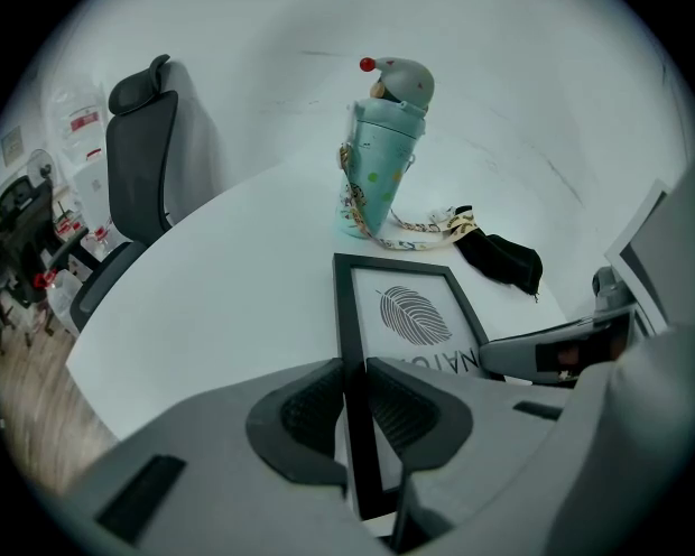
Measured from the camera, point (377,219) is 21.6 cm away.
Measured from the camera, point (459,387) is 6.1 cm away.
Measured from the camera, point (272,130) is 36.5 cm away.
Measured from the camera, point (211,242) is 17.7 cm away.
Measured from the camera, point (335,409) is 9.5 cm away.
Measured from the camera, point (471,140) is 30.7 cm away.
